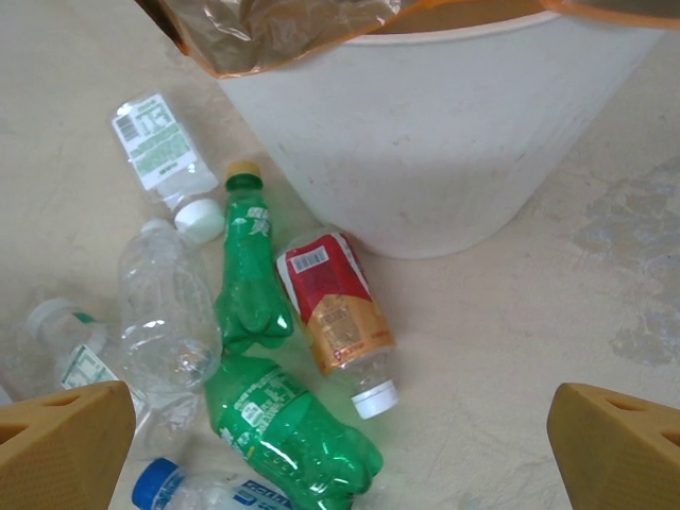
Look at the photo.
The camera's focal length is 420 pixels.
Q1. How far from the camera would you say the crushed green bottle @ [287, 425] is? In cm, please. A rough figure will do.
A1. Approximately 26 centimeters.

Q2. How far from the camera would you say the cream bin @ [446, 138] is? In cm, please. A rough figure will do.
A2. Approximately 16 centimeters.

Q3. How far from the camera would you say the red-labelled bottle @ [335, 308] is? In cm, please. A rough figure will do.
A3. Approximately 28 centimeters.

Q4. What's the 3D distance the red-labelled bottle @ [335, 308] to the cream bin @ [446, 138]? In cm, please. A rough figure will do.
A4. approx 15 centimeters

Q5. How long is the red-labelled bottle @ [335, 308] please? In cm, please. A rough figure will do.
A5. It's about 13 centimeters long.

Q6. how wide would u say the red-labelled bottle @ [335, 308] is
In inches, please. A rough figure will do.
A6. I'd say 2 inches.

